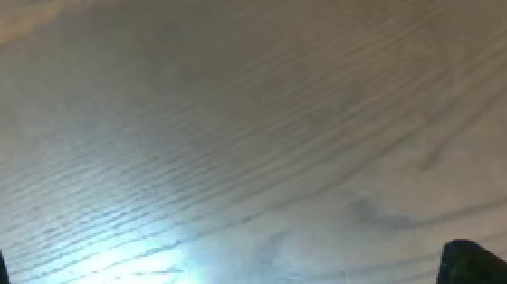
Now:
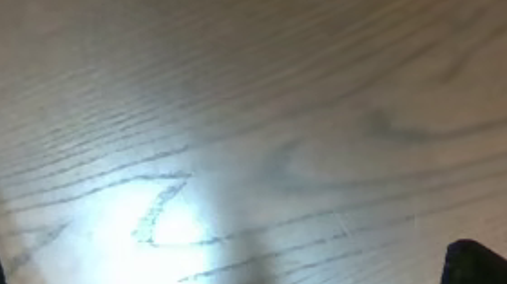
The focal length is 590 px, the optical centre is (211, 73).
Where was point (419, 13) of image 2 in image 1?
[395, 105]
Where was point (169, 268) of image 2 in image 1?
out of view
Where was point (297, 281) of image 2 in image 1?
out of view
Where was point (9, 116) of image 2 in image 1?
[4, 217]
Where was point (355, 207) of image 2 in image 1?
out of view
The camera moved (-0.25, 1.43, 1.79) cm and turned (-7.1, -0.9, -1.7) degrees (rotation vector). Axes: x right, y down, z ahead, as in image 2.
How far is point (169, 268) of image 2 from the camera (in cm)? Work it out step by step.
In image 1: out of view, so can't triangulate
Depth ≈ 39.5 cm
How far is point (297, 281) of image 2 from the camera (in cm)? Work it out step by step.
In image 1: out of view, so can't triangulate
Depth ≈ 40.0 cm
